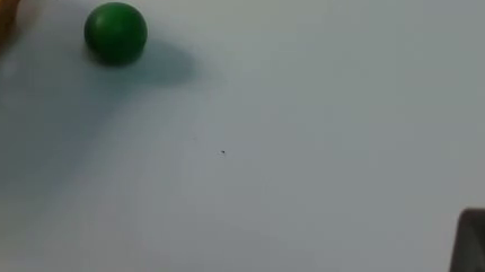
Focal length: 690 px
Input: How wide is the ball near 115,33, for grasping purposes? (Unit: mm)
Output: roughly 44 millimeters
Input: How far away from the viewer does the ball near 115,33 sit? (Unit: mm)
Output: roughly 479 millimeters
